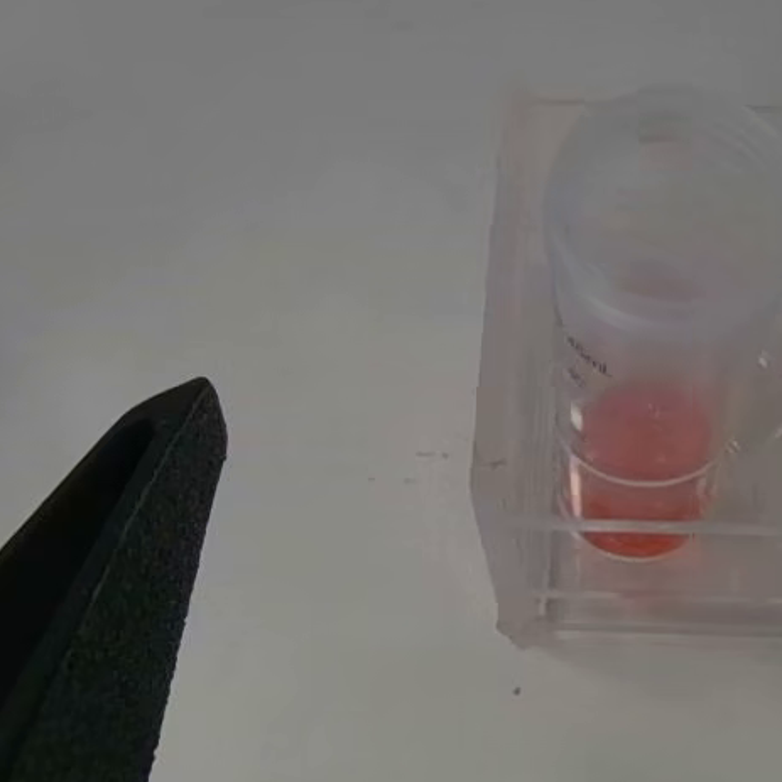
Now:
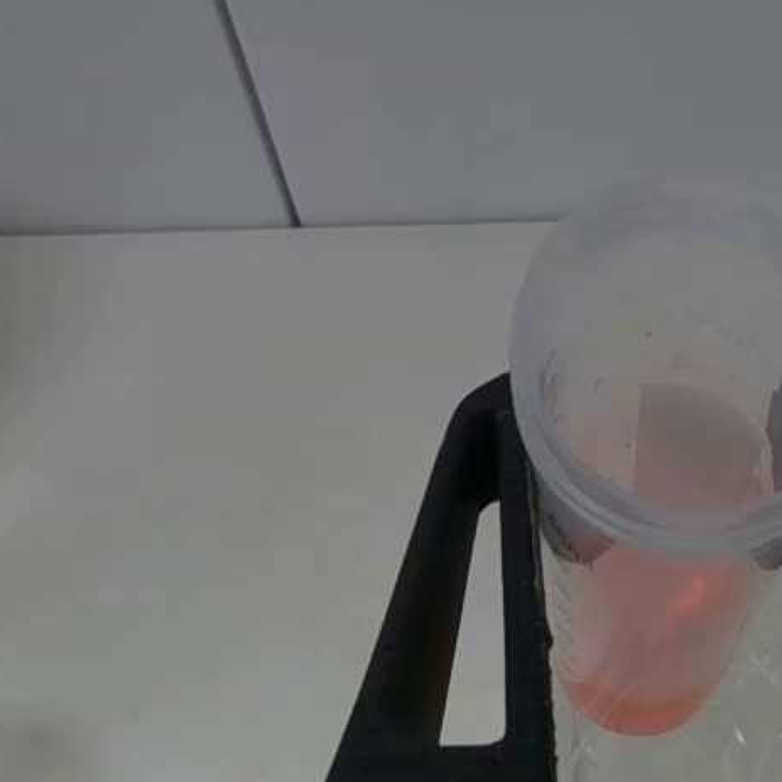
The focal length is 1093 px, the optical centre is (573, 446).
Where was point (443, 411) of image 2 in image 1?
[413, 12]
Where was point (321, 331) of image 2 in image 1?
out of view
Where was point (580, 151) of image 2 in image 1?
out of view
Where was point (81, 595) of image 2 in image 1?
out of view
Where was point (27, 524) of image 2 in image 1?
out of view
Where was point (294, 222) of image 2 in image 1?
out of view
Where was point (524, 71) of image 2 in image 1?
out of view
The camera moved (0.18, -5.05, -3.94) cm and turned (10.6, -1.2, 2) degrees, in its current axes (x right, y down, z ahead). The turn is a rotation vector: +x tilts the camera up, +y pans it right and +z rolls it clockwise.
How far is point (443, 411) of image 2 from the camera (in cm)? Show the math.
Match in image 1: (413, 12)
Lens distortion: small
With the camera's turn undone = (413, 12) rotated by (-10.6, 1.2, -2) degrees = (433, 238)
Shift in y = 238 − 411 = -173 px
Pixels from centre = 238 − 446 = -208 px
Depth = (focal length × move down − pixels from centre × move ahead) ÷ shift = (1093 × (-5.05) − (-208) × (-3.94)) ÷ (-173) = (-5519.65 − 819.52) ÷ (-173) = -6339.17 ÷ (-173) = 36.6 cm
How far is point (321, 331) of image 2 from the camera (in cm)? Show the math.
Match in image 1: out of view, so can't triangulate
Depth ≈ 38.7 cm
